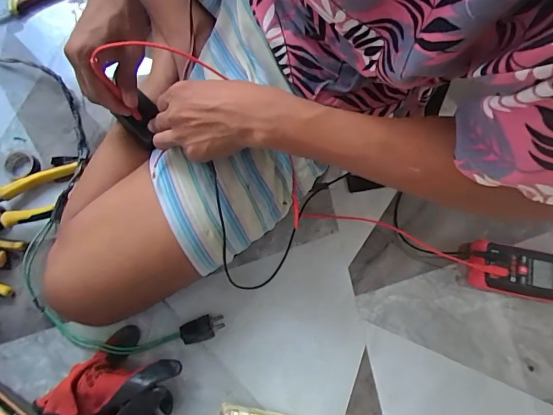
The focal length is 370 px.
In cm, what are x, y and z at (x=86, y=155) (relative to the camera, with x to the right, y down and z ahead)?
(-27.1, -7.4, 50.5)

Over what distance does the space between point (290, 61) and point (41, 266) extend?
1.325 ft

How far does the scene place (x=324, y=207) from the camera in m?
0.532

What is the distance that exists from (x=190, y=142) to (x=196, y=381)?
0.301 metres

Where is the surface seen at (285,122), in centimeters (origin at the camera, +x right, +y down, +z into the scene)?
(0.7, -7.1, 31.3)

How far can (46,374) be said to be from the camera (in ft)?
1.449

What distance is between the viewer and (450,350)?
0.490 meters

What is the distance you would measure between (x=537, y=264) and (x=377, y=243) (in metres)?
0.191

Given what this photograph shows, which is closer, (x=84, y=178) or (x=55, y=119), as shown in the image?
(x=84, y=178)

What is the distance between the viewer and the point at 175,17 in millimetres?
467

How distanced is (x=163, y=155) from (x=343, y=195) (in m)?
0.256

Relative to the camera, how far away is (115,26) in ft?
1.130

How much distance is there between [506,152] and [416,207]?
29.6cm

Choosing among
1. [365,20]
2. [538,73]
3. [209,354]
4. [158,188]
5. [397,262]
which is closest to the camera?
[538,73]

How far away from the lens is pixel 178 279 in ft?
1.313

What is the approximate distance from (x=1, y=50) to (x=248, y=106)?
510 mm

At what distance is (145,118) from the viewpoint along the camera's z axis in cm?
42.6

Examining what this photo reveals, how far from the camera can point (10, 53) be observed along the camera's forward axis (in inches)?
21.94

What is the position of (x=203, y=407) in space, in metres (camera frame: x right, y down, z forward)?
(-0.089, 0.245, 0.447)

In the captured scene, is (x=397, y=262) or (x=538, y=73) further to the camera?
(x=397, y=262)

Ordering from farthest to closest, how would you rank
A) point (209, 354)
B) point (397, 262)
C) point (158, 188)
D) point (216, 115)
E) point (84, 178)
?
point (397, 262) → point (209, 354) → point (84, 178) → point (158, 188) → point (216, 115)

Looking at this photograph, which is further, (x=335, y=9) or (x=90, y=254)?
(x=90, y=254)

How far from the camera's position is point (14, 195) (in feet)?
1.536
